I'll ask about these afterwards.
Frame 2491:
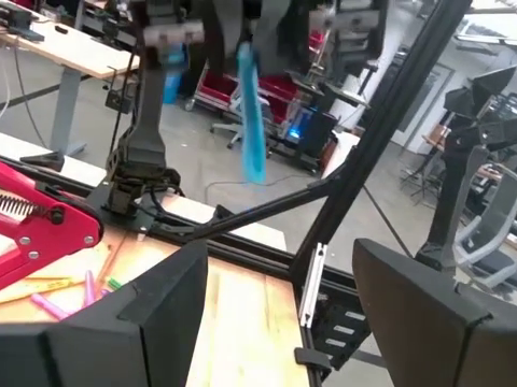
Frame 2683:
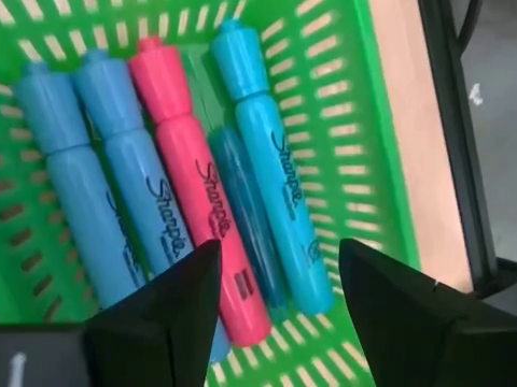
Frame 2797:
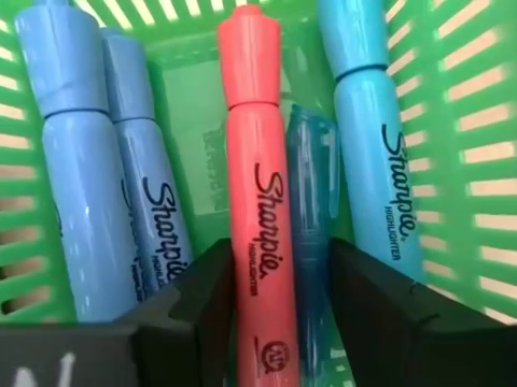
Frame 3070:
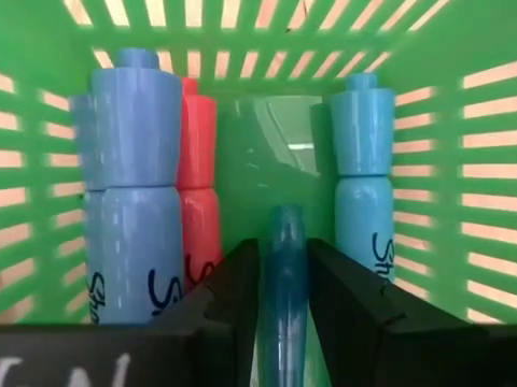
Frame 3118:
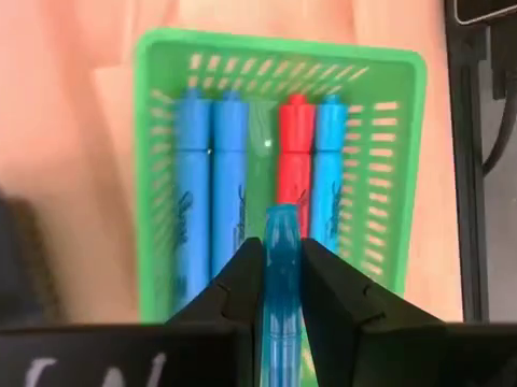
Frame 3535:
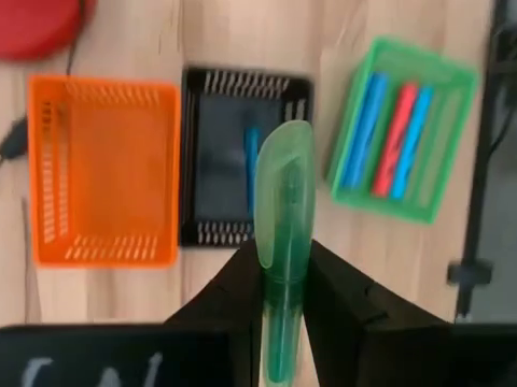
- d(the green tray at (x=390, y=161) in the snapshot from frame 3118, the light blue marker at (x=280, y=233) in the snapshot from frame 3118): 0.3 ft
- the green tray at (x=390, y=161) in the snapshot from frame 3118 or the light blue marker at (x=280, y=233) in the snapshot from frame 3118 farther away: the green tray
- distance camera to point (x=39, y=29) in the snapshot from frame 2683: 0.3 ft
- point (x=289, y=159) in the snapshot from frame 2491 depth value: 13.3 ft
